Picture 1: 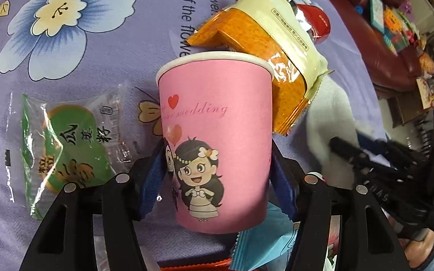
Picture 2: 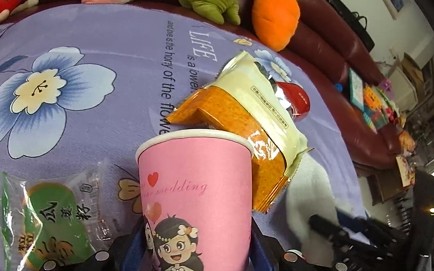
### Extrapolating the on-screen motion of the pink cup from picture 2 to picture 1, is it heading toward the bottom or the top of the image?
the top

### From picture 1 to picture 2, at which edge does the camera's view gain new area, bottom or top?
top

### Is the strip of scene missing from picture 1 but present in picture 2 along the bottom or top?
top

